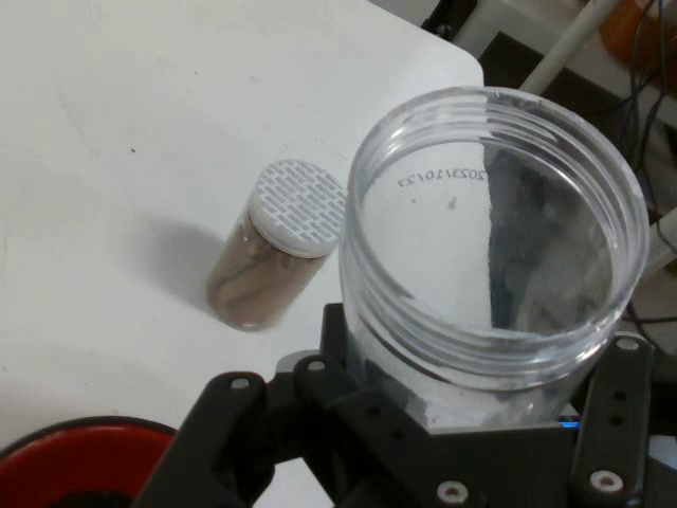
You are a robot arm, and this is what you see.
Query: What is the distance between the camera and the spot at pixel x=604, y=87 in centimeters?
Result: 122.9
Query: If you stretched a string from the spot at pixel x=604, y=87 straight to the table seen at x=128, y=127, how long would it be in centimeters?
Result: 100.5
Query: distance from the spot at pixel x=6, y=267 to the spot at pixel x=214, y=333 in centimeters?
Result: 13.8
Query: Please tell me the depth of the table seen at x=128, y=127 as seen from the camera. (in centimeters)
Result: 51.4
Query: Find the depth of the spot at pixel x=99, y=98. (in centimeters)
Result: 51.8
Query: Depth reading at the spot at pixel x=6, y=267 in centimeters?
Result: 41.3
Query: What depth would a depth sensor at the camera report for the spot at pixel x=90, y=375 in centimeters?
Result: 39.9
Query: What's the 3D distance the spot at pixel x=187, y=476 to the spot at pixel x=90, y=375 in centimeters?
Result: 32.2
